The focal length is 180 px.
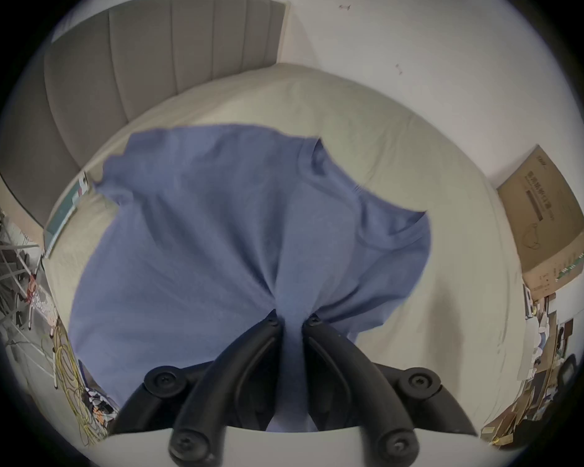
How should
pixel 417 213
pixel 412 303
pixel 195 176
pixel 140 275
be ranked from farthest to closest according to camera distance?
pixel 417 213, pixel 195 176, pixel 412 303, pixel 140 275

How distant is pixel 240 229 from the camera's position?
16.3 cm

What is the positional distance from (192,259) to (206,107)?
1.119ft

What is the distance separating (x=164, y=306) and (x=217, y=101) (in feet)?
1.34

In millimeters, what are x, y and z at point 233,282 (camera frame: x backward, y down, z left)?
(-140, 41, 49)

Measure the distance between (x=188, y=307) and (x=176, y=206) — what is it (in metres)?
0.11

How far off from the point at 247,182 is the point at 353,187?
0.13m

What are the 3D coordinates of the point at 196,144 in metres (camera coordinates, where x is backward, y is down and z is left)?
(-0.218, -0.133, 0.142)

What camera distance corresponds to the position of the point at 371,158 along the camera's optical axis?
0.27 m

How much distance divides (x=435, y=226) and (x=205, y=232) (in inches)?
13.14

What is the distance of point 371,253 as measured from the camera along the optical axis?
0.573 ft

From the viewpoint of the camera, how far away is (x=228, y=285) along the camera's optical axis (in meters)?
0.14

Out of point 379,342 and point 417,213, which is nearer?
point 379,342

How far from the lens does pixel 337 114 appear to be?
335 mm

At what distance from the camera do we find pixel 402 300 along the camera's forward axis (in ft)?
0.54

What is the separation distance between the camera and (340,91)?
448 millimetres

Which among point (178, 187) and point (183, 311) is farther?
point (178, 187)

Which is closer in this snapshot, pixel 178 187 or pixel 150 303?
pixel 150 303

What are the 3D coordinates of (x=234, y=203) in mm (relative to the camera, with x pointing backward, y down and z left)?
(-178, -32, 61)

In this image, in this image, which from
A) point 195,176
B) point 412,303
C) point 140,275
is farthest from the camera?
point 195,176

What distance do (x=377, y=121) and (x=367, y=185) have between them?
28.9 cm

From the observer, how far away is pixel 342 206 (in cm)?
19.0

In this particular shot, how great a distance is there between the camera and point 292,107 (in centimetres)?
31.7
